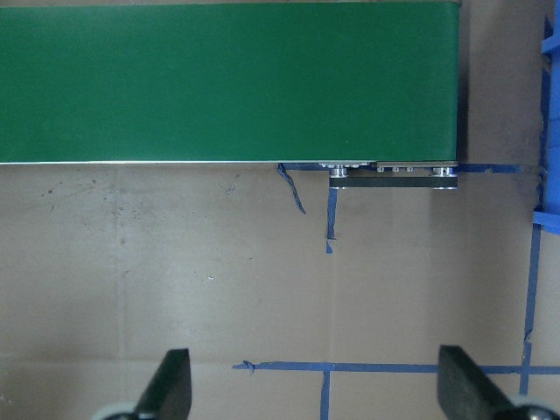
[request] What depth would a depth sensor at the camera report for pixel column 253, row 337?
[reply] 19.2 inches
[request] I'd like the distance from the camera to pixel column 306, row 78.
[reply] 15.5 inches
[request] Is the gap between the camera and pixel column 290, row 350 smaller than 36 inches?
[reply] yes
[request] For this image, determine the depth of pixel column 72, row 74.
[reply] 15.6 inches
